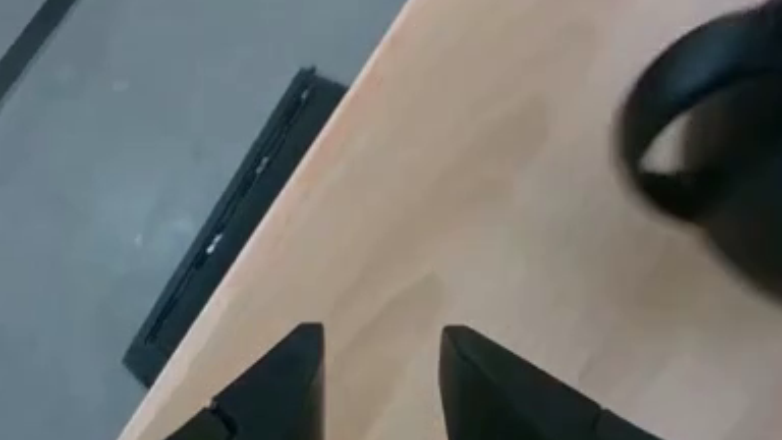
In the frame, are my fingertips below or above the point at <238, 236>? below
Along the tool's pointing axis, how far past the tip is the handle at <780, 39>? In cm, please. ~6.3 centimetres
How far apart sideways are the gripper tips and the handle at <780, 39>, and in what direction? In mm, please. right by 97 millimetres
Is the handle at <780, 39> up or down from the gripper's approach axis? up
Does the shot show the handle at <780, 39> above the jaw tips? yes
